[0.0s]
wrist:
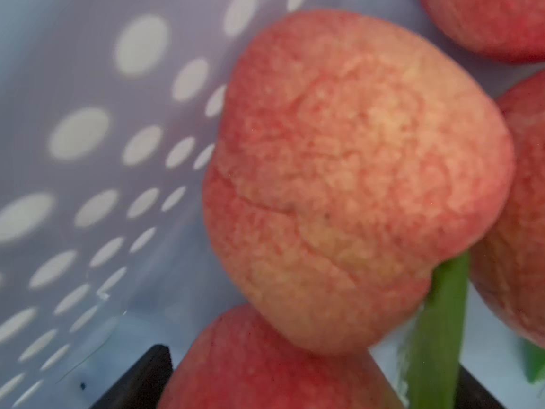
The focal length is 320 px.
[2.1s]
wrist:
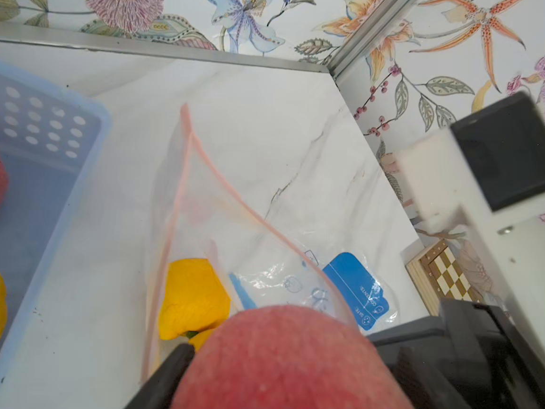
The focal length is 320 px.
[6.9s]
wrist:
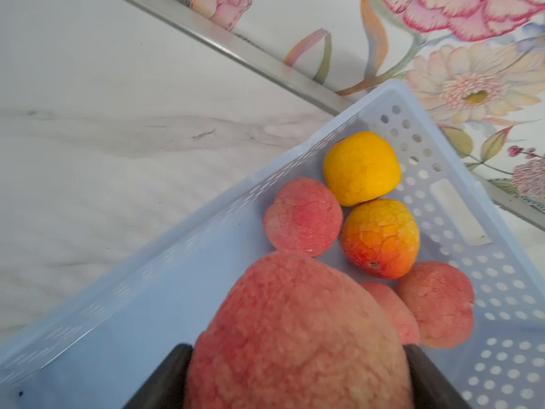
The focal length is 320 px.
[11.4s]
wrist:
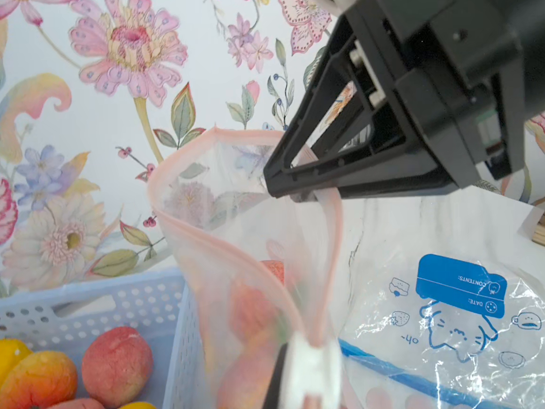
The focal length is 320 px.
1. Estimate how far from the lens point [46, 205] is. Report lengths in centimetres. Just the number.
45.4
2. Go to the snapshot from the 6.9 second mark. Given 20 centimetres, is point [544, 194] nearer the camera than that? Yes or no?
No.
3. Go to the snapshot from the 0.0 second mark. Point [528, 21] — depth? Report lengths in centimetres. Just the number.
6.3
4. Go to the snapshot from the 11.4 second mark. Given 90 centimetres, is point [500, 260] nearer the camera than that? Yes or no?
Yes.
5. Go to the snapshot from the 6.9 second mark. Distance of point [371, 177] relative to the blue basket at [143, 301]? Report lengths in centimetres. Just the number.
18.3
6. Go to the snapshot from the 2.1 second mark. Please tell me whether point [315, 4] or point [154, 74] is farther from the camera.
point [315, 4]
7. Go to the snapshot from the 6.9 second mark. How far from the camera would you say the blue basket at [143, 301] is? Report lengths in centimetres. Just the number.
22.1
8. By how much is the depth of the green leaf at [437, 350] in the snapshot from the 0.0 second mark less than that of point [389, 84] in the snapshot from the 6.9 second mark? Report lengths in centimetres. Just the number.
18.6
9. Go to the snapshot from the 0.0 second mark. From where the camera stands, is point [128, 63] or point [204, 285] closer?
point [128, 63]
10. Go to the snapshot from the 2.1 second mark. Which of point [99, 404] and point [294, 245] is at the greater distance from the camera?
point [294, 245]
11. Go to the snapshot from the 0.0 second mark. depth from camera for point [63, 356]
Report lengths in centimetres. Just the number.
10.9
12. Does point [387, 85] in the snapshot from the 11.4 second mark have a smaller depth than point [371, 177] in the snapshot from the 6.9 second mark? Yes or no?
Yes.
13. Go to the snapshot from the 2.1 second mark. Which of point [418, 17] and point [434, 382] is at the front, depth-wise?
point [434, 382]
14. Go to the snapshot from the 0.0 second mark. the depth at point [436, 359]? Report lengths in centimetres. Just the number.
6.5
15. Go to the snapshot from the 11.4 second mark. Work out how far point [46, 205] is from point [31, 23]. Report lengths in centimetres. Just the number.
21.1
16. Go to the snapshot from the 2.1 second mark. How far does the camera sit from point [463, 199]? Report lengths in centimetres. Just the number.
9.0
